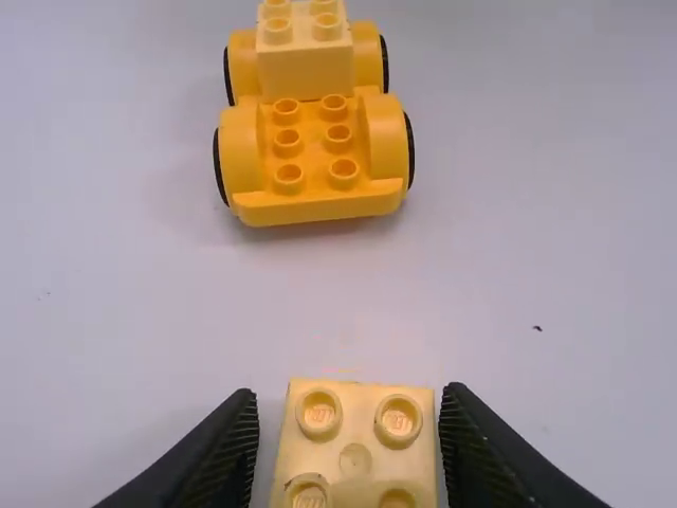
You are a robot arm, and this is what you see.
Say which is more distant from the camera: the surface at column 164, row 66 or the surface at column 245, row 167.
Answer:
The surface at column 164, row 66, it's more distant.
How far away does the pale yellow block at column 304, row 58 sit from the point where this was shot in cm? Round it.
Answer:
Looks like 13 centimetres.
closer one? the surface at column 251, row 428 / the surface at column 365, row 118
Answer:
The surface at column 251, row 428 is nearer.
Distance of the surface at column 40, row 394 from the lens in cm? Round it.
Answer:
11 centimetres or so.
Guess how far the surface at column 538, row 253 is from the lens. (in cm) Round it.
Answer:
I'd say 13 centimetres.
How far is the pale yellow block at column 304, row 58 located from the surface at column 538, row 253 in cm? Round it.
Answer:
Just about 10 centimetres.
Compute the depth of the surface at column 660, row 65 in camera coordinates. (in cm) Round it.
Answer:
Roughly 19 centimetres from the viewpoint.
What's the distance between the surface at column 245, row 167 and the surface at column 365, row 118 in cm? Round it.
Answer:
It's about 4 centimetres.
